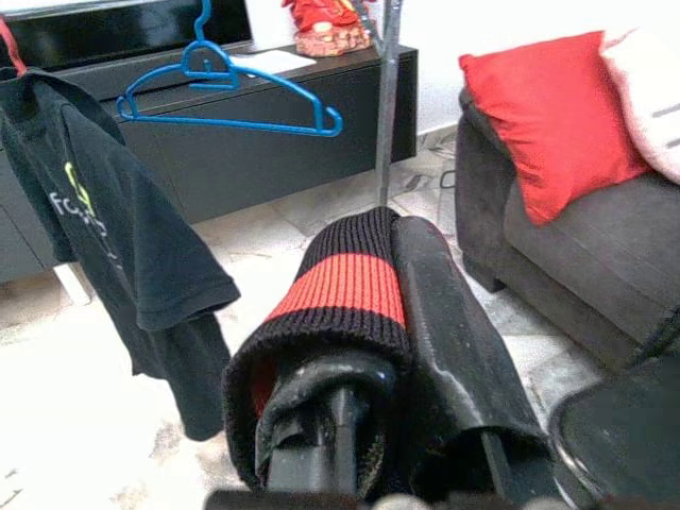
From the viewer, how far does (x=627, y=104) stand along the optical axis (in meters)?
0.725

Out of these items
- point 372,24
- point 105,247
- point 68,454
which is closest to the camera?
point 105,247

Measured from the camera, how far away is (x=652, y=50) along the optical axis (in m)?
0.690

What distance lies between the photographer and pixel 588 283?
0.799 meters

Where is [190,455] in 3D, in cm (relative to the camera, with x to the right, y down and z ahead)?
(-31.3, 43.7, 90.6)

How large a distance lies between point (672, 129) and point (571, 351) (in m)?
0.554

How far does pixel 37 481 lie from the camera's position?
0.902 metres

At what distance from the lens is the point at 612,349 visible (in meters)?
0.836

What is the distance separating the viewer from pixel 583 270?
0.797 meters

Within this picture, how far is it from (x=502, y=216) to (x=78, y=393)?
112.0 centimetres

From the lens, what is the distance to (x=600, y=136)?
29.95 inches

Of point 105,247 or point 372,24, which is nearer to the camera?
point 105,247

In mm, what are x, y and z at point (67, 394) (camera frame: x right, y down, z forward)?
(-674, 363, 1066)

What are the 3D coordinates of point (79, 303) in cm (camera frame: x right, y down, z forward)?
(-78.8, 16.4, 130.0)

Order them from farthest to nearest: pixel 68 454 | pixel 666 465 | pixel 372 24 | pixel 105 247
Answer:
pixel 68 454, pixel 372 24, pixel 105 247, pixel 666 465

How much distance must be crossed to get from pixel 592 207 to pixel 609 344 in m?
0.281

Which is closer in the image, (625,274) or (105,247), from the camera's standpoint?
(105,247)

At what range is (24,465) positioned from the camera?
0.933 meters

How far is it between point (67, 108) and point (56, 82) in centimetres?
3.6

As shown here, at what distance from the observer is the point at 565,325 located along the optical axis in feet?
3.082

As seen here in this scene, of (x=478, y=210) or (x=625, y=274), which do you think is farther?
(x=478, y=210)

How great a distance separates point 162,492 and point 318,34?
1242 mm

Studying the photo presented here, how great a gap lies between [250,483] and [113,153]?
468mm
